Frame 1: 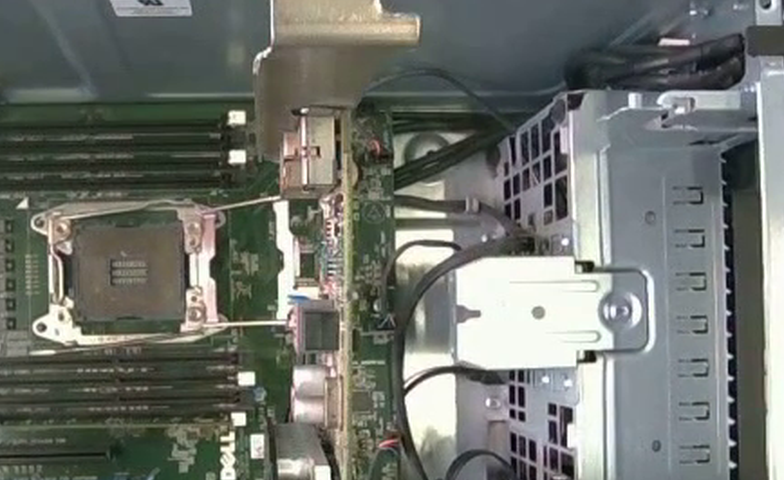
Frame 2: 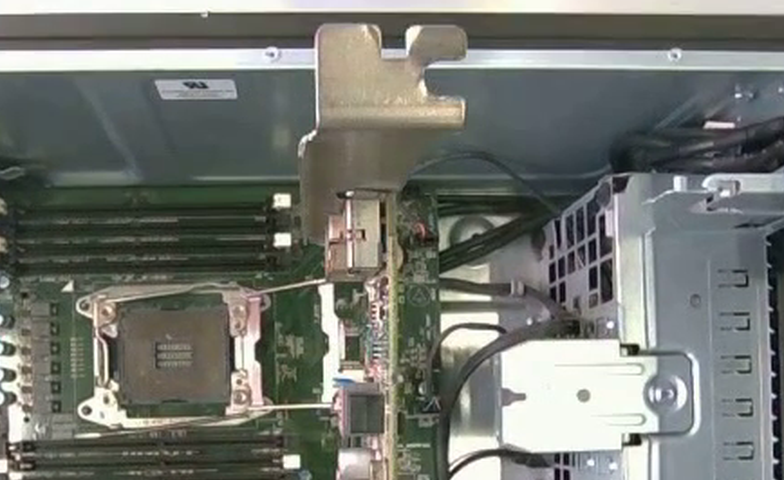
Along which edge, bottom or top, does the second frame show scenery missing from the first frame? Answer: Top.
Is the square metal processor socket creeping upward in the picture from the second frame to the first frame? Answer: Yes.
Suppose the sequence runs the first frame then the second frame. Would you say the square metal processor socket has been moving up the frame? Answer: No.
